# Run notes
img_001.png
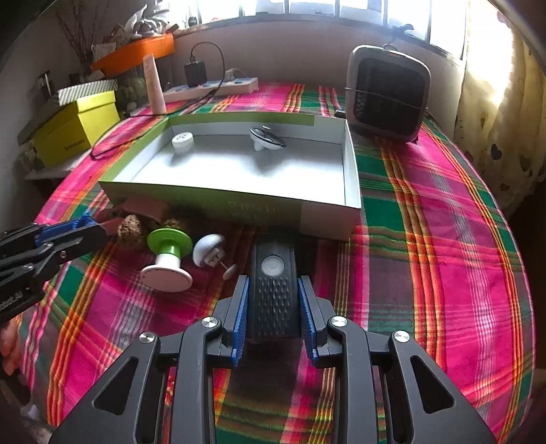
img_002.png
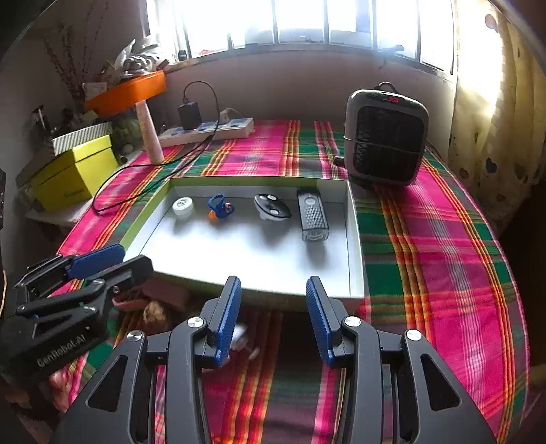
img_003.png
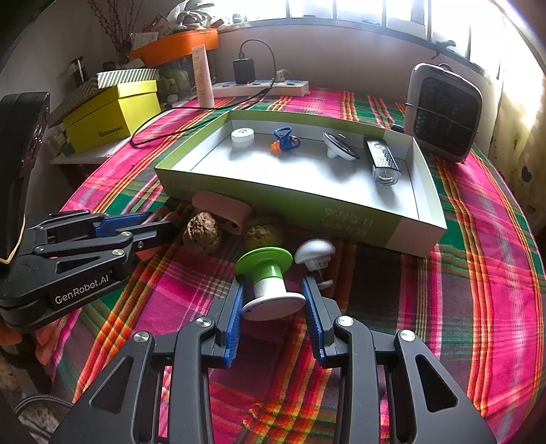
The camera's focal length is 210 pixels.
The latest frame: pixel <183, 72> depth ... 43.3 centimetres.
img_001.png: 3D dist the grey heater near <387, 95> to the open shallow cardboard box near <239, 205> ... 24.0 centimetres.
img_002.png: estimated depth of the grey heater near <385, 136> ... 22.1 centimetres.
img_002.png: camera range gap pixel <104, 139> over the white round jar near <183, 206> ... 12.4 centimetres.
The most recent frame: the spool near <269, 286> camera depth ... 10.2 centimetres.
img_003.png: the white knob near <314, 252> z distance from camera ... 11.7 centimetres.
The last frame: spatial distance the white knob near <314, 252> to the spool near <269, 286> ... 3.3 centimetres.
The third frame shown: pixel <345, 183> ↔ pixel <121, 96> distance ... 45.7 centimetres.
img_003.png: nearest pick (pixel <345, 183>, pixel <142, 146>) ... Pixel <345, 183>.
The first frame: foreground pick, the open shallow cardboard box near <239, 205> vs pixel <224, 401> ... Pixel <224, 401>.
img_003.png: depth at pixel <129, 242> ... 10.6 centimetres.
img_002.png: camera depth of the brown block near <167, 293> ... 16.2 centimetres.
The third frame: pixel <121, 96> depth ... 28.7 centimetres.
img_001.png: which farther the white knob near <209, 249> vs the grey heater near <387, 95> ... The grey heater.
